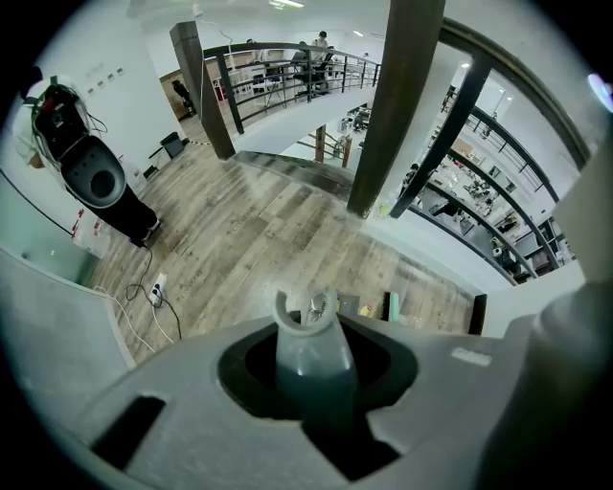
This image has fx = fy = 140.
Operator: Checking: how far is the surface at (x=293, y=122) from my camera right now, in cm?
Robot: It's roughly 179.6 cm from the lens.
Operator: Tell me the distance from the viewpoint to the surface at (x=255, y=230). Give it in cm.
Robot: 89.9 cm from the camera.
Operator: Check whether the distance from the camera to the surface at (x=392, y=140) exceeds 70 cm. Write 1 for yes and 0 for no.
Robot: 0
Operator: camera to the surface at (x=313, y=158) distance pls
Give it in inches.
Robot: Its depth is about 128.0 in.
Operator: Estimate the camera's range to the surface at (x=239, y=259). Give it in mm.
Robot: I'd say 812 mm.
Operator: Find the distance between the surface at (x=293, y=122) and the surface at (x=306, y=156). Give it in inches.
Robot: The distance is about 47.3 in.
